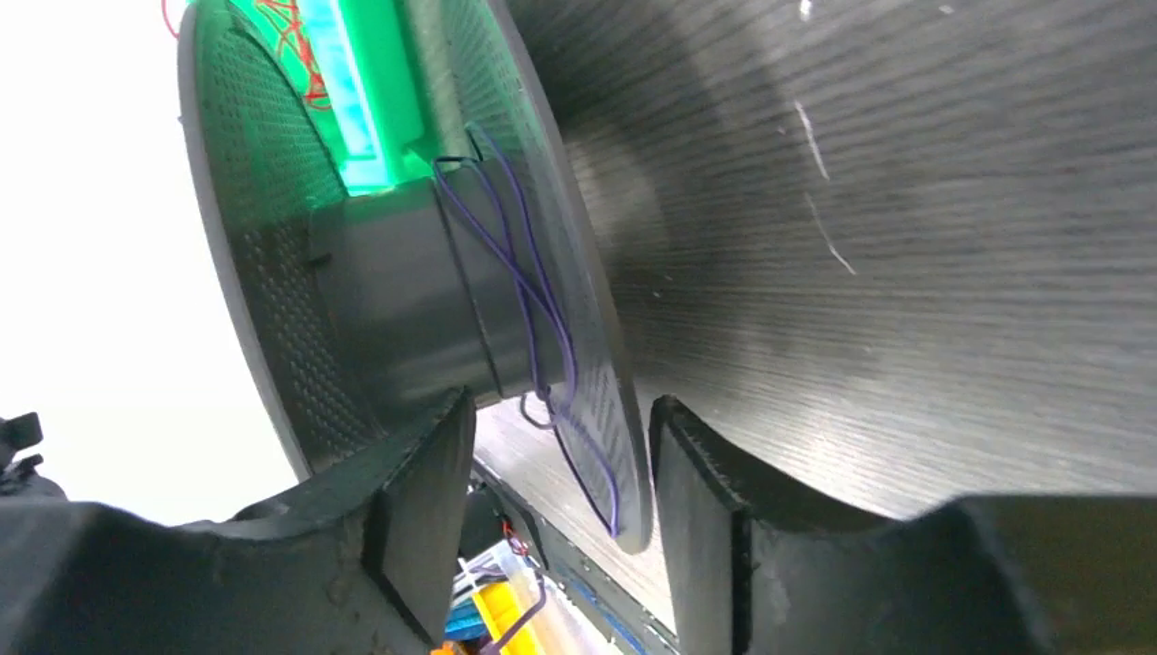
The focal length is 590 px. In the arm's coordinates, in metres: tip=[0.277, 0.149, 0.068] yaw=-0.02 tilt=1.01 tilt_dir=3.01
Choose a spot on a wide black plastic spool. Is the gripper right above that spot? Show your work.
Wide black plastic spool: at (367, 287)
Spot straight below the gripper: (599, 386)
Gap right in the image ≈ -0.065 m
Gap up in the image ≈ 0.005 m
Image right, in the arm's axes = (cos(yaw), sin(yaw)) = (cos(-0.02), sin(-0.02)) = (1.000, -0.020)
Image up, in the arm's axes = (-sin(yaw), cos(yaw)) = (0.020, 1.000)
Move = gap right × image right + gap up × image up = -0.065 × (1.000, -0.020) + 0.005 × (0.020, 1.000) = (-0.065, 0.006) m
Goal = tip + move = (0.277, 0.149) + (-0.065, 0.006) = (0.212, 0.155) m
Distance to move = √((-0.065)² + 0.006²) = 0.065 m
Lined up (within 0.02 m)? 0.065 ≥ 0.02, so no
